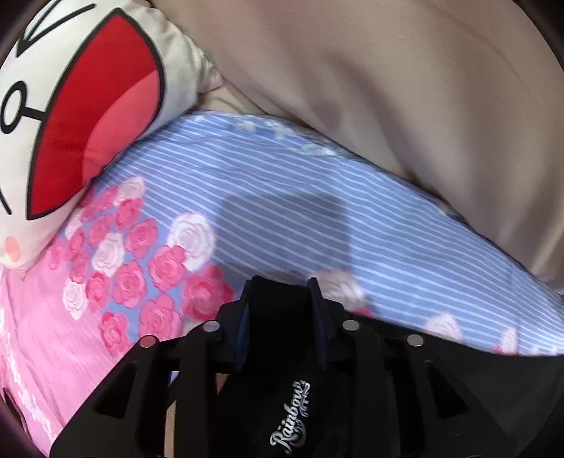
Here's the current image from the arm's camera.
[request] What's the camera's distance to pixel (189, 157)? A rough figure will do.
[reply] 171 mm
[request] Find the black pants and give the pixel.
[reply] not in view
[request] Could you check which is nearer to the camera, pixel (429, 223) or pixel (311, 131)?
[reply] pixel (429, 223)
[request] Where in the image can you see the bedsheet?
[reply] (282, 218)
